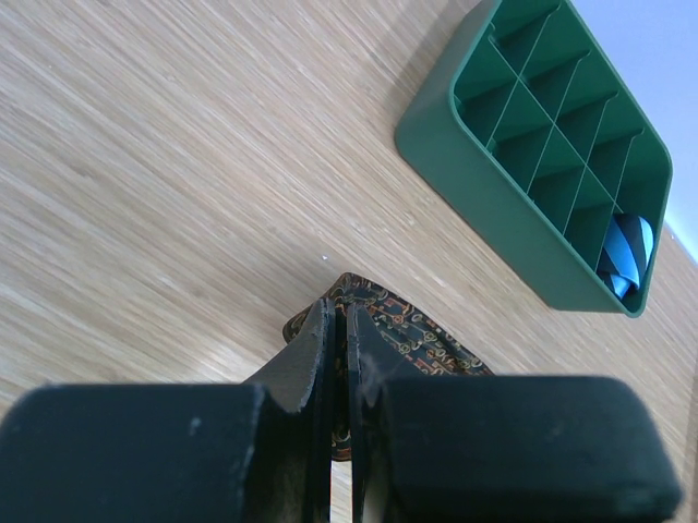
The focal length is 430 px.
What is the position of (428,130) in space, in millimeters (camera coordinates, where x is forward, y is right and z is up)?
(345, 63, 108)

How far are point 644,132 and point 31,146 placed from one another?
1.900ft

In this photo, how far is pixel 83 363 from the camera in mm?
244

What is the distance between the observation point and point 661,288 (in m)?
0.628

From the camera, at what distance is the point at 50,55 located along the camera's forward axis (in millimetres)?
256

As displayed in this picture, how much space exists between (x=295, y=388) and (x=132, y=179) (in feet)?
0.801

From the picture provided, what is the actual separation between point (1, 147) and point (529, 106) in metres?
0.411

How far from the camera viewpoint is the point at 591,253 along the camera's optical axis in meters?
0.430

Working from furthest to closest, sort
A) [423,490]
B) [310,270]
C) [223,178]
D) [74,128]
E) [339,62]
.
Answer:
[339,62] > [310,270] > [223,178] > [74,128] > [423,490]

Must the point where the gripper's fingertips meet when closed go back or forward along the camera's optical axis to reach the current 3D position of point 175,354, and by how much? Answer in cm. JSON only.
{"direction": "forward", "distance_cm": 12.0}

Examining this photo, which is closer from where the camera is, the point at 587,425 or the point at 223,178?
the point at 587,425

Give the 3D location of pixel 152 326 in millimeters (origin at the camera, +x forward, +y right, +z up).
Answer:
(265, -123, -39)

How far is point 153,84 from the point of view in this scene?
0.285m

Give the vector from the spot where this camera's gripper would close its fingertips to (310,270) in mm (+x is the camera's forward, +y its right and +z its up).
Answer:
(179, -27, 13)

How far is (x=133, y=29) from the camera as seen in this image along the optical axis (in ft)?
0.926

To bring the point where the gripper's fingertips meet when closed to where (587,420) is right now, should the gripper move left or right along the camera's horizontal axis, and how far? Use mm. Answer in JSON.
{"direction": "right", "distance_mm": 21}

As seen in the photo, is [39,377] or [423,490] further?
[39,377]

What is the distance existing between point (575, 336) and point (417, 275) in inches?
9.62

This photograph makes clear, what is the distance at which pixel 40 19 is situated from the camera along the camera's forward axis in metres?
0.255

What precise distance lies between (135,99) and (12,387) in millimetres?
185

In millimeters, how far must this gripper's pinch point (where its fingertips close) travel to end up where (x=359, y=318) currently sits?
23

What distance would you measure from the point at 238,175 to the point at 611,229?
1.209 feet

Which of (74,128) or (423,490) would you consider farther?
(74,128)

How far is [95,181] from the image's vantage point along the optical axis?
0.259 m

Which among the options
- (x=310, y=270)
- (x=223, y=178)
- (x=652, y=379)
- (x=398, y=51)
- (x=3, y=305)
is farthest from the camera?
(x=652, y=379)

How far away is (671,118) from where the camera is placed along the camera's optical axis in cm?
54.9

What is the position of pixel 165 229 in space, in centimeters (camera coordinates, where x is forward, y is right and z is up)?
(27.7, -12.0, 2.2)
